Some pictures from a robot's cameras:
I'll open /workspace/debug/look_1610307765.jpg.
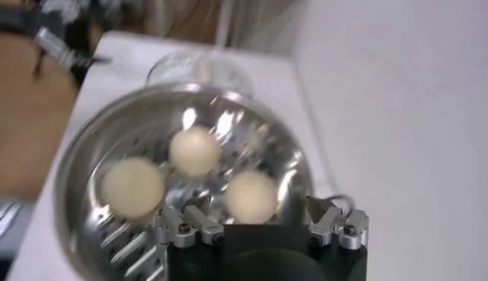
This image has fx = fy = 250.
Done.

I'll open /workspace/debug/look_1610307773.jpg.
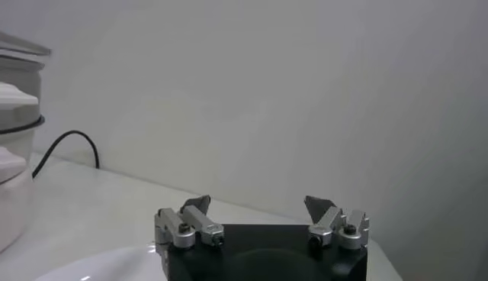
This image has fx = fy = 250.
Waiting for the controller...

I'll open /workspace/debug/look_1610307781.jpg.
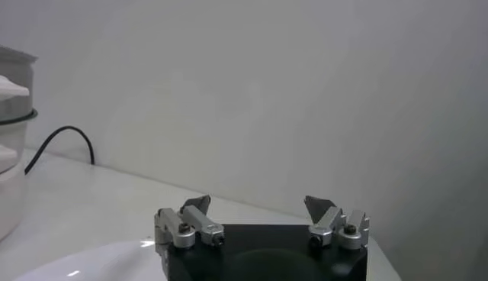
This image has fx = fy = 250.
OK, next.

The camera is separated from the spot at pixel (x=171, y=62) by 19.8 inches.
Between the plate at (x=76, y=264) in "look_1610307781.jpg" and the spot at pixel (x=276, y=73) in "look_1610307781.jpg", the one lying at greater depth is the spot at pixel (x=276, y=73) in "look_1610307781.jpg".
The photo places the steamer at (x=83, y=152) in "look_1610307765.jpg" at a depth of 12.1 inches.
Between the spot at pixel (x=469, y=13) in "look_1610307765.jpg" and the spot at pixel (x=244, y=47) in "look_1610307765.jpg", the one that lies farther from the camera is the spot at pixel (x=244, y=47) in "look_1610307765.jpg".
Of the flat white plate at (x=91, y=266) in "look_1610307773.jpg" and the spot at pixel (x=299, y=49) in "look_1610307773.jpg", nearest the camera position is the flat white plate at (x=91, y=266) in "look_1610307773.jpg".
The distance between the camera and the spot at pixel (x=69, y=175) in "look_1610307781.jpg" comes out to 19.7 inches.
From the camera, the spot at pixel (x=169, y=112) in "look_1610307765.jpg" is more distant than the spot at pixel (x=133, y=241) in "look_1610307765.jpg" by 4.1 inches.
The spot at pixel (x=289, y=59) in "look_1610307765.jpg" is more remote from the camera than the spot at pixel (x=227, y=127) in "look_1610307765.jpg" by 17.8 inches.
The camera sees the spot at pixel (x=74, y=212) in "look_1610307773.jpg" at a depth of 15.5 inches.
